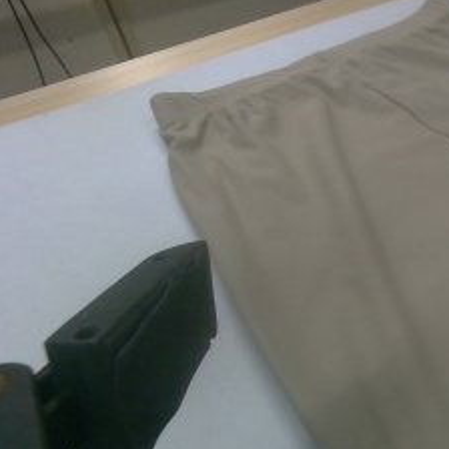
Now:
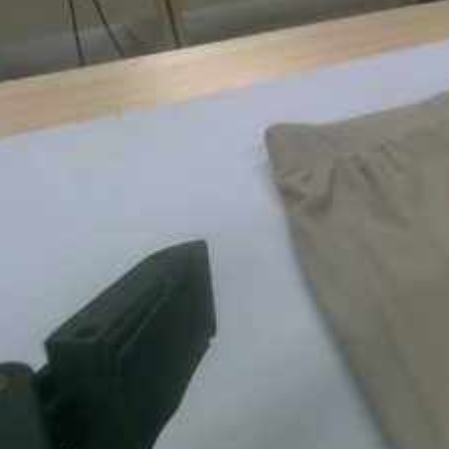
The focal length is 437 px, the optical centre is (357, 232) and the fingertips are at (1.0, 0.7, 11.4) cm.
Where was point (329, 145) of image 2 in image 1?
[203, 104]
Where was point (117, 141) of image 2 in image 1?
[41, 132]
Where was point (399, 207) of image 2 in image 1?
[255, 138]
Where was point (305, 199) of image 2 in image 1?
[176, 139]
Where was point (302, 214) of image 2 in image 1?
[176, 152]
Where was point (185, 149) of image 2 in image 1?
[93, 128]
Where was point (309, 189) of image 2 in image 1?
[182, 134]
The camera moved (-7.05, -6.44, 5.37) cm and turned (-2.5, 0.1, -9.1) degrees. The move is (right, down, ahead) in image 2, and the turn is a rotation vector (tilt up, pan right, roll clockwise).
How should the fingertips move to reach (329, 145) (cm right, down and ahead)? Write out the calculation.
In image 1: (203, 104)
Lens distortion: small
Corrected for the turn = (203, 104) rotated by (2.5, -0.1, 9.1) degrees = (224, 60)
Shift in x = 224 − 329 = -105 px
Pixels from centre = 224 − 357 = -133 px
Depth = (focal length × move right − pixels from centre × move ahead) / shift = (437 × (-7.05) − (-133) × 5.37) / (-105) = (-3080.85 − (-714.21)) / (-105) = -2366.64 / (-105) = 22.5 cm
Right of the camera = (x − centre x) × depth / focal length = (329 − 357) × 22.5 / 437 = -1.4 cm
Down from the camera = (y − centre y) × depth / focal length = (145 − 232) × 22.5 / 437 = -4.5 cm
From the fingertips = (right, down, depth) − fingertips = (-1.4, -4.5, 22.5) − (1.0, 0.7, 11.4) = (-2.4, -5.2, 11.1) cm
Between the fingers? no
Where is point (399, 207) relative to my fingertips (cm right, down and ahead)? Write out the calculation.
In image 1: (255, 138)
Lens distortion: small
Corrected for the turn = (255, 138) rotated by (2.5, -0.1, 9.1) degrees = (271, 103)
Shift in x = 271 − 399 = -128 px
Pixels from centre = 271 − 357 = -86 px
Depth = (focal length × move right − pixels from centre × move ahead) / shift = (437 × (-7.05) − (-86) × 5.37) / (-128) = (-3080.85 − (-461.82)) / (-128) = -2619.03 / (-128) = 20.5 cm
Right of the camera = (x − centre x) × depth / focal length = (399 − 357) × 20.5 / 437 = 2.0 cm
Down from the camera = (y − centre y) × depth / focal length = (207 − 232) × 20.5 / 437 = -1.2 cm
From the fingertips = (right, down, depth) − fingertips = (2.0, -1.2, 20.5) − (1.0, 0.7, 11.4) = (1.0, -1.9, 9.1) cm
Between the fingers? no
